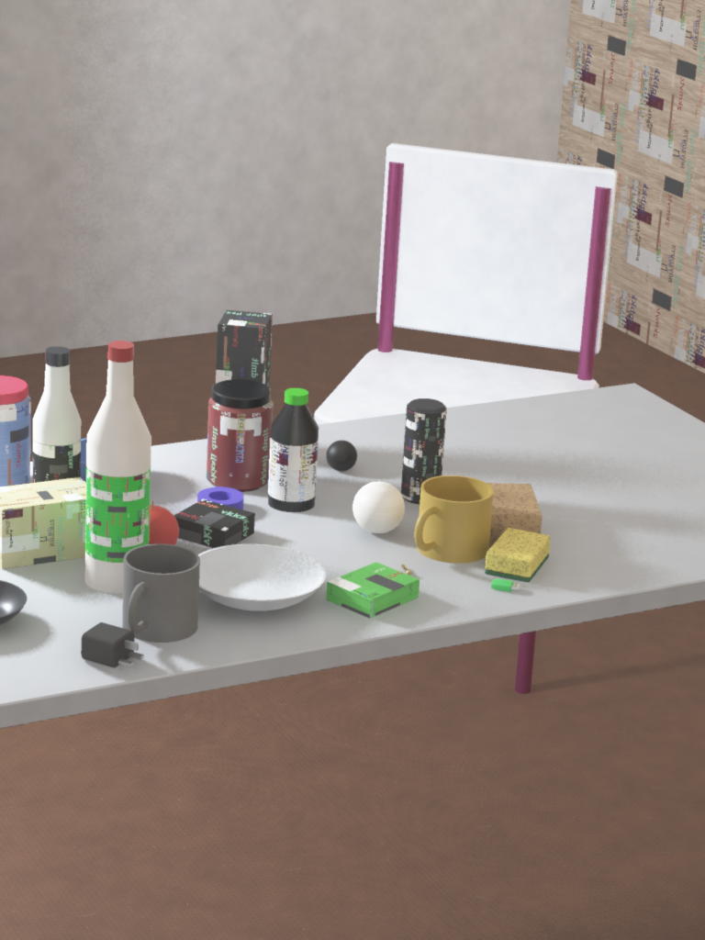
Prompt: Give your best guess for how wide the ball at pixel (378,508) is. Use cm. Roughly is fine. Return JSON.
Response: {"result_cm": 6}

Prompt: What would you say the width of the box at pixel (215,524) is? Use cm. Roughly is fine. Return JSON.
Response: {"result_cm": 10}

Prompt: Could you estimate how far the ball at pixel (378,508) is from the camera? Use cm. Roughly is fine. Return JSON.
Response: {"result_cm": 302}

